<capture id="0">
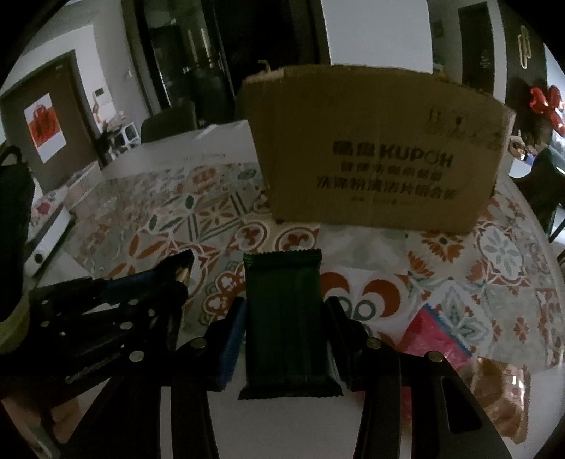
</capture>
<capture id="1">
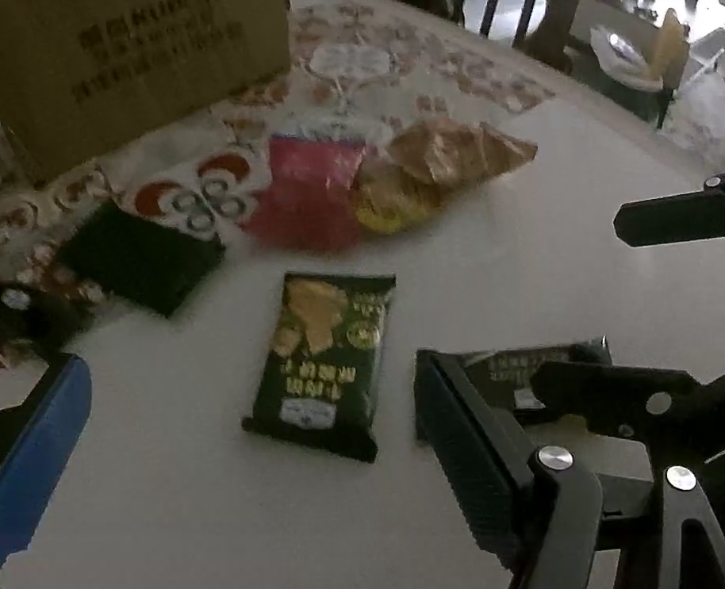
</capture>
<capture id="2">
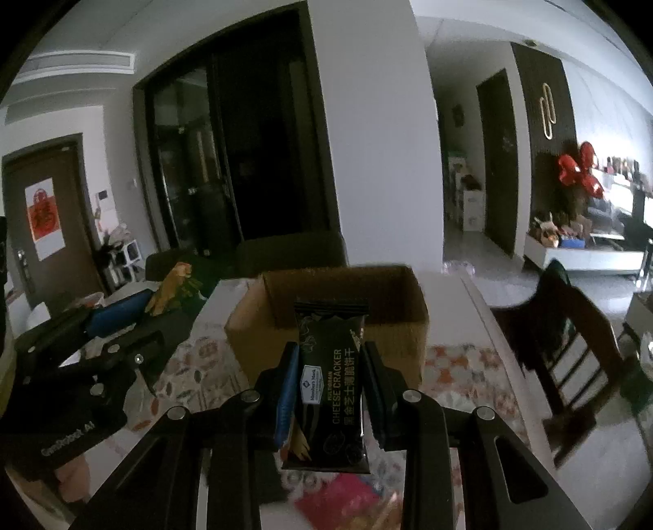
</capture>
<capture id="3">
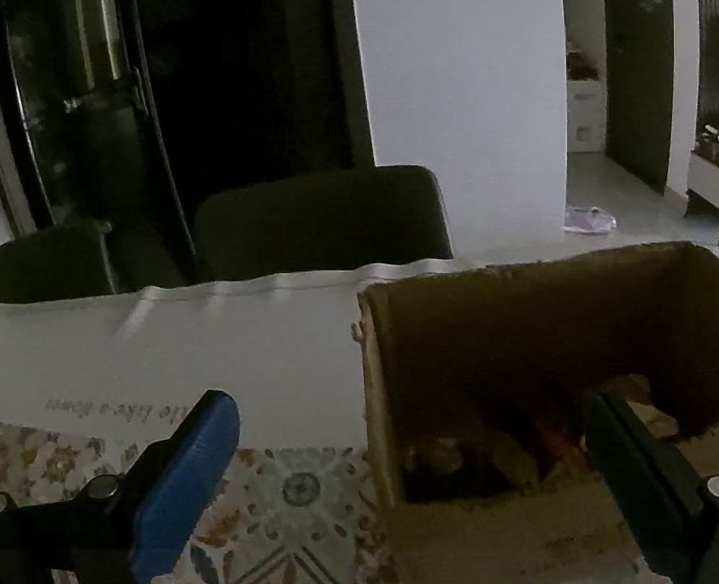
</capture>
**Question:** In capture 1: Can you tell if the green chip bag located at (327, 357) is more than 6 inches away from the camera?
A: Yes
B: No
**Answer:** A: Yes

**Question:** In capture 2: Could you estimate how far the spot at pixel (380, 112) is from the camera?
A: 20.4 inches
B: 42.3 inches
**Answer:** B: 42.3 inches

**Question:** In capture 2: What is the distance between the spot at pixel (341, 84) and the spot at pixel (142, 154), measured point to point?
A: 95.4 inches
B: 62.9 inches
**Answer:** B: 62.9 inches

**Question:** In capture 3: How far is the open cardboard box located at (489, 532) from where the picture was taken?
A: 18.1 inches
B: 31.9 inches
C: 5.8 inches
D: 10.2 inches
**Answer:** C: 5.8 inches

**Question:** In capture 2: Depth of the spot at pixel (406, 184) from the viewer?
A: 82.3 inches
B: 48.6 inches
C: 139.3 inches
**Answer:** B: 48.6 inches

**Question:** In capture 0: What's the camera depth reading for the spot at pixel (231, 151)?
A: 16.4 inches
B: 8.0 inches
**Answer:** A: 16.4 inches

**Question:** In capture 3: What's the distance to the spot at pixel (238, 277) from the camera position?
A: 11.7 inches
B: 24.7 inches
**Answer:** B: 24.7 inches

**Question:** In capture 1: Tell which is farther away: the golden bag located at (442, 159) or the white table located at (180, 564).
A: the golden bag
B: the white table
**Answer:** A: the golden bag

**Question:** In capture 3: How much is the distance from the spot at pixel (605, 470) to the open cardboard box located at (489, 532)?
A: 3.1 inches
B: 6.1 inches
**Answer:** A: 3.1 inches

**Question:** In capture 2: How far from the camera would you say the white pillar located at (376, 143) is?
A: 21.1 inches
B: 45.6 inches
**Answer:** B: 45.6 inches

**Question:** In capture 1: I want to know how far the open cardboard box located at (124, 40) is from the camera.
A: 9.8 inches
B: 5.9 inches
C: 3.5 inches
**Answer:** A: 9.8 inches

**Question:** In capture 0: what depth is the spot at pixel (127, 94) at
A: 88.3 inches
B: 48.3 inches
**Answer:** B: 48.3 inches

